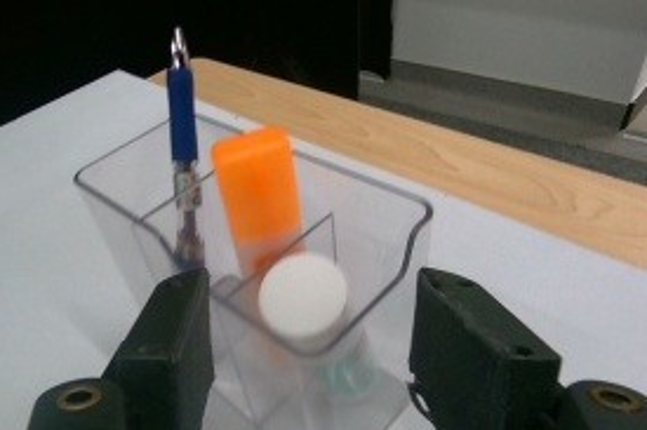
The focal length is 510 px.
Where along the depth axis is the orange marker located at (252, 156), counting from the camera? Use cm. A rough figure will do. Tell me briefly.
The orange marker located at (252, 156) appears at a camera distance of 16 centimetres.
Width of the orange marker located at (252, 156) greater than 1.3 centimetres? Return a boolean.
True
